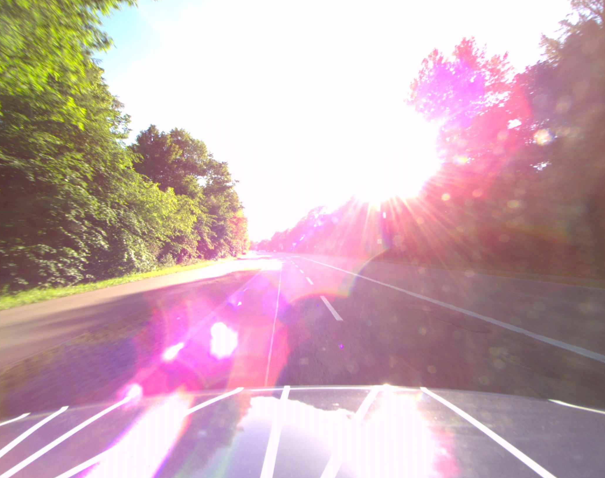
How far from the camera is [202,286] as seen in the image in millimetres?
11956

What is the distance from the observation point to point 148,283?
42.5 feet

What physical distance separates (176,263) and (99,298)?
15.6 m

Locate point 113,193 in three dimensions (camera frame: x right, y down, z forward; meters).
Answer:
(-8.64, -2.06, 11.70)

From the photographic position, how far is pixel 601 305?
24.1ft

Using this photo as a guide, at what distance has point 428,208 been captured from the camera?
2365 cm

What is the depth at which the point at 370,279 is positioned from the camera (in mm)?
13570

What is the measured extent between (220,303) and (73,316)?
3806mm

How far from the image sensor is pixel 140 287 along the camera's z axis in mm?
11388

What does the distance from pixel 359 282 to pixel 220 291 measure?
6.27m

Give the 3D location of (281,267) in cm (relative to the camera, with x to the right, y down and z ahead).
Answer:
(-206, 266, 2418)

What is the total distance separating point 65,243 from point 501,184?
90.5 ft

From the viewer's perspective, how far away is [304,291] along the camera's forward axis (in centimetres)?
1036

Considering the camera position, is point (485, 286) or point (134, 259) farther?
point (134, 259)

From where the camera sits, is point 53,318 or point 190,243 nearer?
point 53,318

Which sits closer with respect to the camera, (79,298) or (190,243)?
(79,298)

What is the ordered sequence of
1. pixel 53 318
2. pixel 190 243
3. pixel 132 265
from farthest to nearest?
1. pixel 190 243
2. pixel 132 265
3. pixel 53 318

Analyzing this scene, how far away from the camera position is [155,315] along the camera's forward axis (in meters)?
6.58

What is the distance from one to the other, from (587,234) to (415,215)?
11.1 meters

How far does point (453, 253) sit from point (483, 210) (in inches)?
175

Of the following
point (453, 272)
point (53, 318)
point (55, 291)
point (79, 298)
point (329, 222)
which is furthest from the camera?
point (329, 222)

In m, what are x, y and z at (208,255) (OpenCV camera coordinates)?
(-12.65, 2.20, 34.68)

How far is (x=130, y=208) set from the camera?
45.9ft
